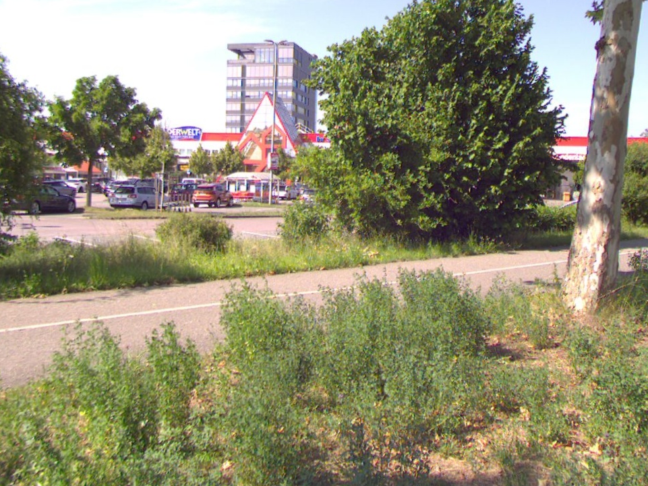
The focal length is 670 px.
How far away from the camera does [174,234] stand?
12116 mm

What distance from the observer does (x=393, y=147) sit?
1523cm

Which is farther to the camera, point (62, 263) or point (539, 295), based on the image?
point (62, 263)

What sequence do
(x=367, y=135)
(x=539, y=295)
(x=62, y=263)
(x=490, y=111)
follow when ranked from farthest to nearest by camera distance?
1. (x=490, y=111)
2. (x=367, y=135)
3. (x=62, y=263)
4. (x=539, y=295)

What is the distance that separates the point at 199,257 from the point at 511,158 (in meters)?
8.23

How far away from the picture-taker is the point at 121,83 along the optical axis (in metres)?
34.4

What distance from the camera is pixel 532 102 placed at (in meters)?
16.3

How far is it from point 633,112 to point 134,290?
6429 mm

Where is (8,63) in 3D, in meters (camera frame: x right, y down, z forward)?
(-4.52, -2.48, 9.36)

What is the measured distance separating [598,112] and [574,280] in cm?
160

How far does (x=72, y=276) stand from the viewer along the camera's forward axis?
9334mm

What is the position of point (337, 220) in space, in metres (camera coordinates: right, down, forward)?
(0.30, -0.49, 15.03)

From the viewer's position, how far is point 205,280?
10.1m

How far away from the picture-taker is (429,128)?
51.8 ft

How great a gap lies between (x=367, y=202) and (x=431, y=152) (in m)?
1.79

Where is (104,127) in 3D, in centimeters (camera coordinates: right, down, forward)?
(-1079, -548, 3243)

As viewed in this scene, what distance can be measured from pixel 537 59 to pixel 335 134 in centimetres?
552

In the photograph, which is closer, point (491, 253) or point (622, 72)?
point (622, 72)

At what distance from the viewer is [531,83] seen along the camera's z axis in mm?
16865

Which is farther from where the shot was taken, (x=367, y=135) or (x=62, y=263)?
(x=367, y=135)

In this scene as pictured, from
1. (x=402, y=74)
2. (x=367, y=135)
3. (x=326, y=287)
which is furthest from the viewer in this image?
(x=402, y=74)

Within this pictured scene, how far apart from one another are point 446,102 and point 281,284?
24.8 feet

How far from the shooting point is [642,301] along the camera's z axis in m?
8.04
